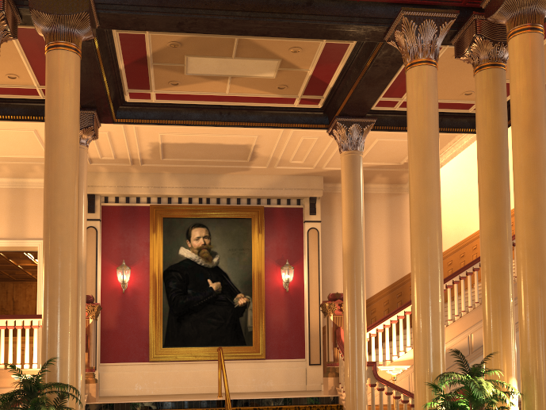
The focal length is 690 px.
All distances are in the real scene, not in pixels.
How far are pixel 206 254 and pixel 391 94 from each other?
6047 mm

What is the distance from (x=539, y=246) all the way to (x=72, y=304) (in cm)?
472

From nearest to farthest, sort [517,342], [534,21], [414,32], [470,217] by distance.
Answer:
[534,21] → [414,32] → [517,342] → [470,217]

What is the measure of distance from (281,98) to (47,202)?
4961 mm

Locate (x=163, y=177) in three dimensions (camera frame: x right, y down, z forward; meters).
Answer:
(-2.38, -0.57, 15.27)

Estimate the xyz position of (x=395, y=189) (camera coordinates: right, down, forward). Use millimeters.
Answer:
(2892, -353, 16590)

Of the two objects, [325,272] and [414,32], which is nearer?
[414,32]

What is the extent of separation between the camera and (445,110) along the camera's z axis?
11.8 metres

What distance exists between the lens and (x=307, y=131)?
42.5 ft

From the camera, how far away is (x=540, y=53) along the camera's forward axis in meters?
7.33

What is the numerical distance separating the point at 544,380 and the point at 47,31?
6.21 metres

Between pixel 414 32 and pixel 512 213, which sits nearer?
pixel 414 32

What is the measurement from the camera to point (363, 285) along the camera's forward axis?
1067cm

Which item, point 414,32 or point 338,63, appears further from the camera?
point 338,63

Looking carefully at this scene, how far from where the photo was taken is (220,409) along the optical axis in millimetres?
10661

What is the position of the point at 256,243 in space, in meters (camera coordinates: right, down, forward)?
(-0.36, 0.86, 15.55)

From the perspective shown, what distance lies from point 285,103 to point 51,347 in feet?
19.6

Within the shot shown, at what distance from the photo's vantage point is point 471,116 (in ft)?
39.1

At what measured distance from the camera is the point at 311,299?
15353 mm

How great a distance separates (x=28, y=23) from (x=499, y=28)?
208 inches

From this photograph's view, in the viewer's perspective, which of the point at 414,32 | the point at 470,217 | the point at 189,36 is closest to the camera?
the point at 414,32

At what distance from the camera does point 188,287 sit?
596 inches

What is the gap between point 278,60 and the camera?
9868mm
